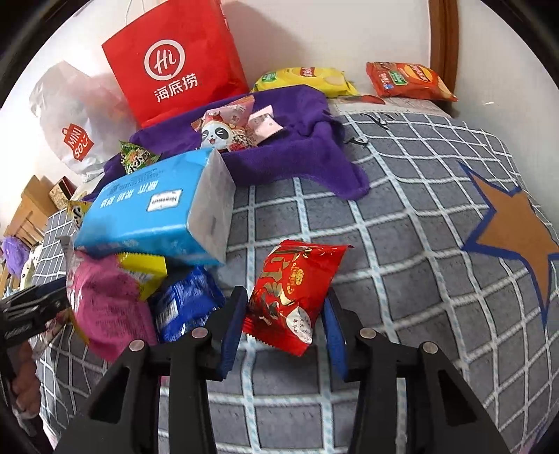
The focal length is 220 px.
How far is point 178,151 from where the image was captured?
27.9cm

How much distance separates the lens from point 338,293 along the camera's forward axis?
0.426 feet

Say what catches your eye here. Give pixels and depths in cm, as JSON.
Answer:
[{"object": "purple cloth", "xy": [297, 153], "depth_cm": 17.1}, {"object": "panda packet", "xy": [219, 131], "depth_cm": 19.5}, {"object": "red snack packet", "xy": [291, 297], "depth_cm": 10.0}]

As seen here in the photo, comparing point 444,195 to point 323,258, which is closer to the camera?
point 323,258

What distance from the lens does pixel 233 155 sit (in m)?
0.176

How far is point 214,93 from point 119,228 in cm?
30.5

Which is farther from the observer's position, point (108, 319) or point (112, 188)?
point (112, 188)

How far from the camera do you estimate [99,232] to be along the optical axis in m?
0.128

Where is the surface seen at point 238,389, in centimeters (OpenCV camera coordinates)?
(-2.6, 8.6, 9.9)

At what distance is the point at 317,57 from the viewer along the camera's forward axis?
13.24 inches

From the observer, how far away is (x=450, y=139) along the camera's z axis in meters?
0.205

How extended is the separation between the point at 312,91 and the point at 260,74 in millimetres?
191

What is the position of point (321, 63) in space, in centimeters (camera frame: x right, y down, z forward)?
(8.1, -37.8, 34.6)

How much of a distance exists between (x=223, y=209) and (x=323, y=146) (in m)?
0.096

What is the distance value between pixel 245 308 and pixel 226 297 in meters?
0.036

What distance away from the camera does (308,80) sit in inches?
11.89

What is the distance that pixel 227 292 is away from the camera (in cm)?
14.3

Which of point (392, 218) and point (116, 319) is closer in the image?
point (116, 319)
